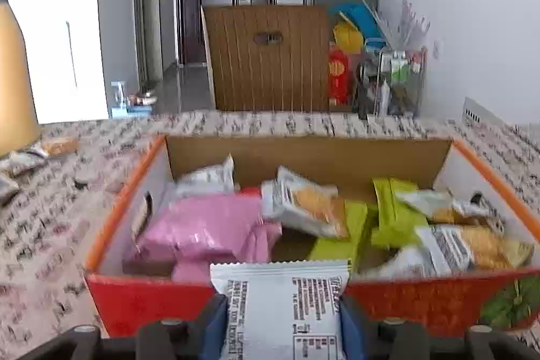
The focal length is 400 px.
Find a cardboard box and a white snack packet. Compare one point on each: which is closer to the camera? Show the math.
Cardboard box: at (447, 306), depth: about 23.8 cm
White snack packet: at (296, 202), depth: about 33.6 cm
Comparison: 23.8 < 33.6
Answer: cardboard box
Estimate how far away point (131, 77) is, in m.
3.06
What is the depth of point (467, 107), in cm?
148.9
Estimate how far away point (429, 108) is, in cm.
191.9
